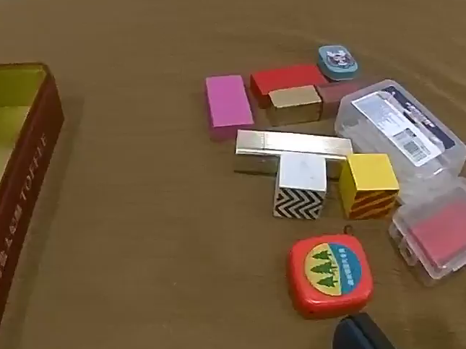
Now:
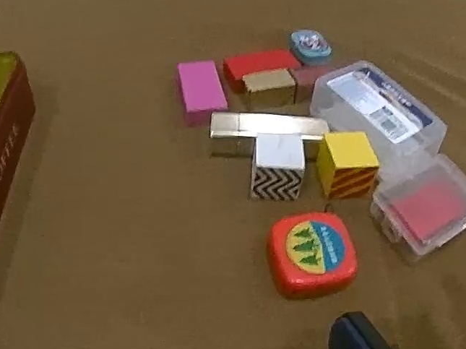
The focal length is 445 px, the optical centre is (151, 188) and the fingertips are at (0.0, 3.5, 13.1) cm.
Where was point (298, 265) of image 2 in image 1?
[315, 286]
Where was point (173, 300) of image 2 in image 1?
[193, 315]
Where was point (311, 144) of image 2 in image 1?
[334, 164]
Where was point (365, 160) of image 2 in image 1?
[386, 182]
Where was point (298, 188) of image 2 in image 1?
[319, 209]
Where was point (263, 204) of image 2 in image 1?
[285, 222]
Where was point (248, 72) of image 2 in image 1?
[275, 88]
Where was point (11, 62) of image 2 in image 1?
[40, 72]
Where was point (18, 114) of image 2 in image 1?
[47, 124]
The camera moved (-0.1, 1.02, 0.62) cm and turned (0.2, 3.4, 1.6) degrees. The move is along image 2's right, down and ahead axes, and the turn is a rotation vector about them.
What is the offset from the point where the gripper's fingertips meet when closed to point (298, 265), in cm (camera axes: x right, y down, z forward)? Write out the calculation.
Match in image 1: (315, 286)
Lens distortion: too large to triangulate
Depth ≈ 21.3 cm
Right of the camera ≈ 7.4 cm
Down from the camera ≈ 3.9 cm
From the fingertips = (right, down, depth) - fingertips = (7.4, 3.9, 21.3) - (0.0, 3.5, 13.1) = (7.4, 0.4, 8.2) cm
Between the fingers? no
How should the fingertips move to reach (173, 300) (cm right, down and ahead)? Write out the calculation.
Match in image 1: (193, 315)
Lens distortion: too large to triangulate
Depth ≈ 22.2 cm
Right of the camera = (x - centre x) × depth / focal length = (173 - 151) × 22.2 / 445 = 1.1 cm
Down from the camera = (y - centre y) × depth / focal length = (300 - 188) × 22.2 / 445 = 5.6 cm
From the fingertips = (right, down, depth) - fingertips = (1.1, 5.6, 22.2) - (0.0, 3.5, 13.1) = (1.1, 2.1, 9.1) cm
Between the fingers? no
